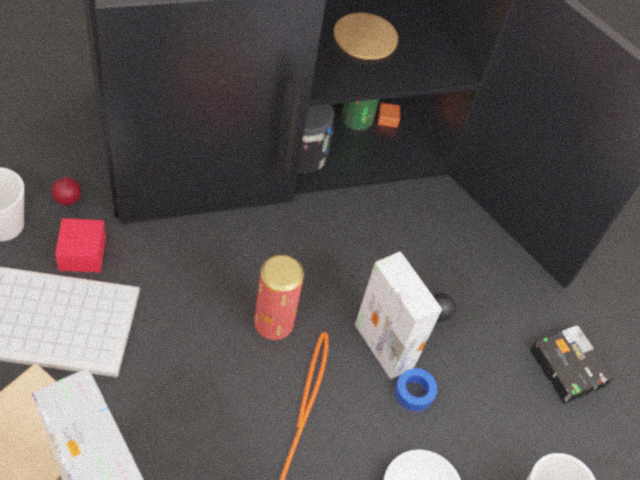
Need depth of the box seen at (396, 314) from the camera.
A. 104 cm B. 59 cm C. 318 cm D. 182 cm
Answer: A
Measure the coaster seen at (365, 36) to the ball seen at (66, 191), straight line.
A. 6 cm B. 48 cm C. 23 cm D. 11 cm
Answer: B
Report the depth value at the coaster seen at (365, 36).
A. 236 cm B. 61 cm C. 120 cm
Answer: C
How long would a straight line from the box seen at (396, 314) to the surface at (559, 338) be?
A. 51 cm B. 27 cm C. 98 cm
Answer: B
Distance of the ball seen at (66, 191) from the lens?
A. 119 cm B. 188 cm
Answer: A
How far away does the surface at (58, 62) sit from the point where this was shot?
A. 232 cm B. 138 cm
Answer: B
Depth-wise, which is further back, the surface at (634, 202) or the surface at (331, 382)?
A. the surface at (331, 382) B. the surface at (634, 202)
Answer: B
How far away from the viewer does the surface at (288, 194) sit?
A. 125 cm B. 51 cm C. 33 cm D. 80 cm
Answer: A
